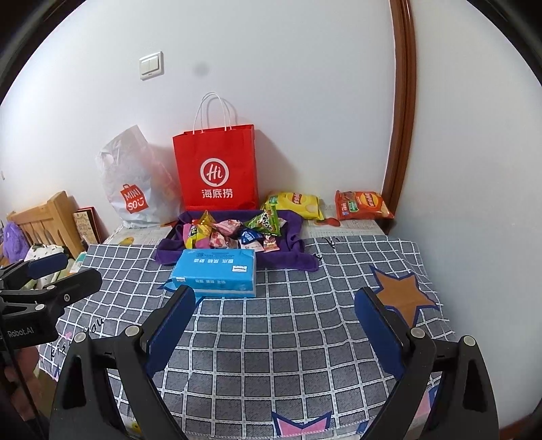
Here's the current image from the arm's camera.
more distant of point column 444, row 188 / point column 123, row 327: point column 444, row 188
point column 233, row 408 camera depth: 20.4 cm
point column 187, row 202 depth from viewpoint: 60.7 cm
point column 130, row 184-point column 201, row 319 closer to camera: point column 201, row 319
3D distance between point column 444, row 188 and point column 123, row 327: 79.2 cm
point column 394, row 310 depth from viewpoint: 32.8 cm
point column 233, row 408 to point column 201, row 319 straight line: 17.1 cm
